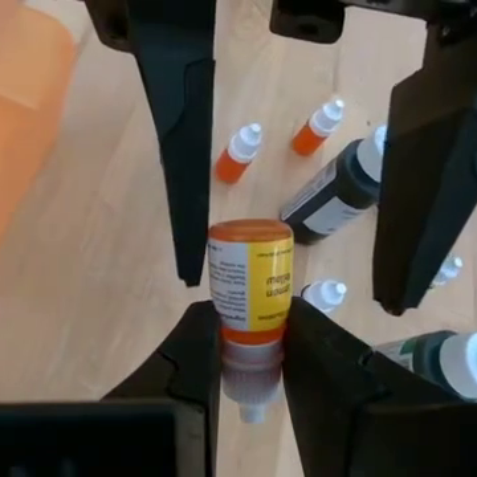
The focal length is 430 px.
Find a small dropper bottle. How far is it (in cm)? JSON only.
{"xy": [325, 121], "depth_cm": 29.6}
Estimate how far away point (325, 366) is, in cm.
7.1
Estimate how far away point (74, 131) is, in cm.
26.3
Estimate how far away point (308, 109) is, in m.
0.349
